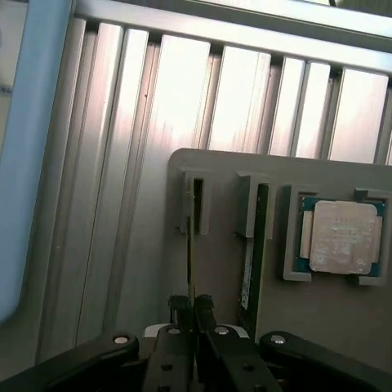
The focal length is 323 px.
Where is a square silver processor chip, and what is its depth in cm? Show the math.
Pixel: (342, 238)
Opposite edges: (342, 273), (348, 201)
Apparent size = √((348 - 342)² + (273 - 201)²) = 72 px
Actual size ≈ 4.3 cm
Distance from the camera = focal length × actual size / apparent size = 323 × 4.3 / 72 = 19.3 cm
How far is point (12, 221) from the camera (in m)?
0.165
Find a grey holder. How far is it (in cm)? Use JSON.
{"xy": [320, 326], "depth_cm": 20.4}
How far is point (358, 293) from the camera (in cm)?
20.4
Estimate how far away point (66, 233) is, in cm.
20.4
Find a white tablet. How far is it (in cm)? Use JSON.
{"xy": [34, 162], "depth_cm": 16.9}
